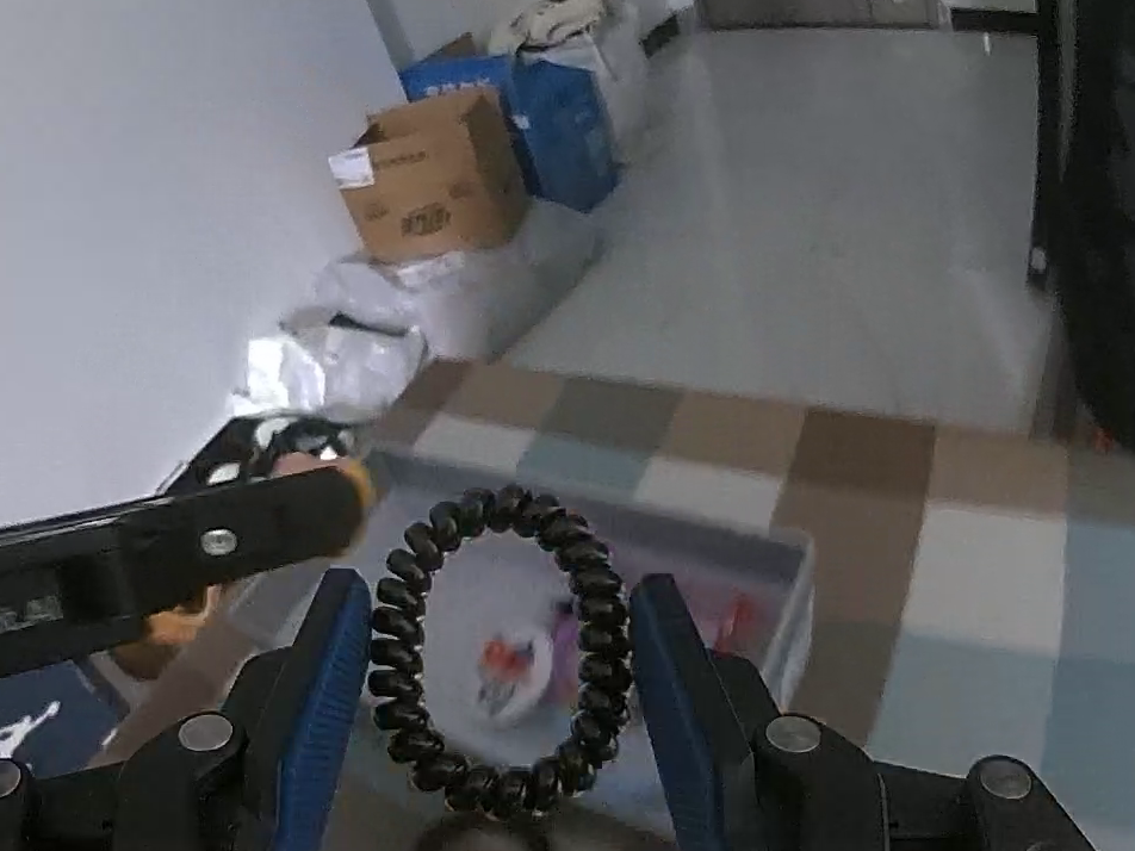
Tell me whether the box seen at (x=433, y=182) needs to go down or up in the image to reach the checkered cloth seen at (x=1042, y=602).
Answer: down
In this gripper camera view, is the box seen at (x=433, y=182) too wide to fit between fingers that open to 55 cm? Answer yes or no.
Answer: No.
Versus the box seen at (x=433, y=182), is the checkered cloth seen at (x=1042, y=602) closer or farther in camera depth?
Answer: closer
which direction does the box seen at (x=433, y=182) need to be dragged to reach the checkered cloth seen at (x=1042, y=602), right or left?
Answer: right
